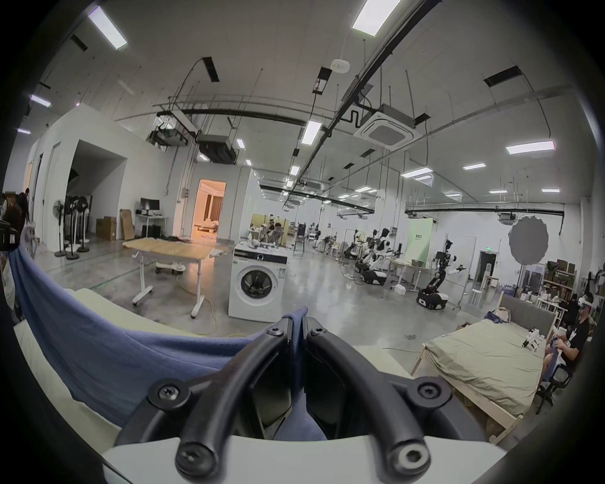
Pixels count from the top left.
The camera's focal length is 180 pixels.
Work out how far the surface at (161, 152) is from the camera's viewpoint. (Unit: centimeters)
Looks like 444.7 centimeters.

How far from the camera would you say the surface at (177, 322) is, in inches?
Depth: 56.8 inches.

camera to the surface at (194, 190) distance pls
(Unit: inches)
The surface at (194, 190) sits about 235.2 inches away.

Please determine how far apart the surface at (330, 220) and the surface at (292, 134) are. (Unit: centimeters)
roughly 441.7 centimeters

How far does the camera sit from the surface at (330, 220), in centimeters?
It's 851.8 centimeters away.

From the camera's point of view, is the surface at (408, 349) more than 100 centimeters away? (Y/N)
Y

